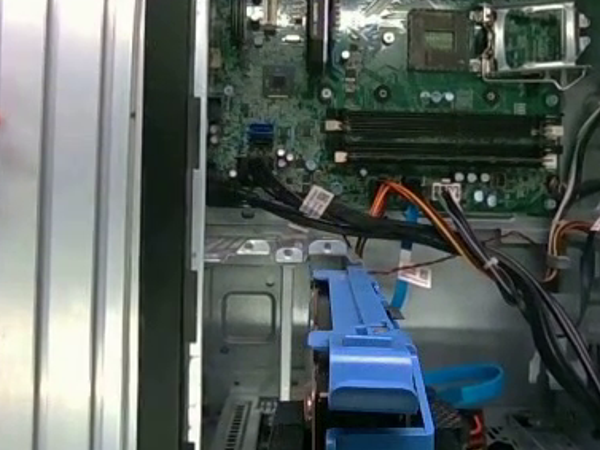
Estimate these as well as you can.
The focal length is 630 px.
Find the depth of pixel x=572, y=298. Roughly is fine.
39 cm

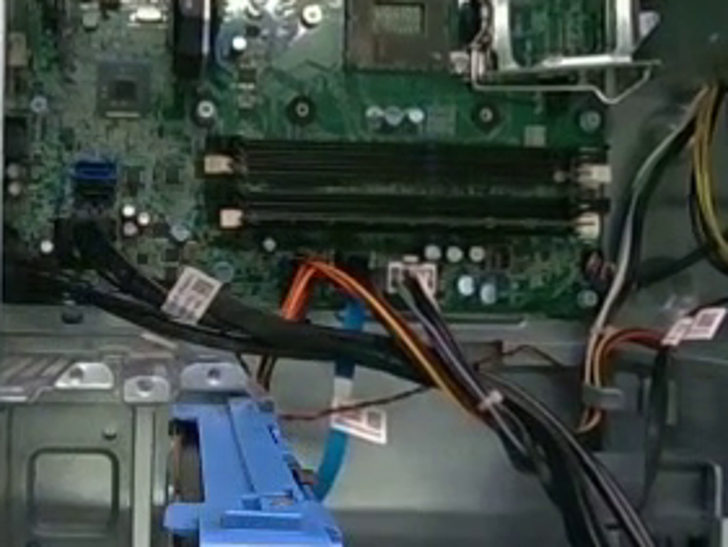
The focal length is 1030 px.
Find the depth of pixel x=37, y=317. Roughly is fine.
40 cm

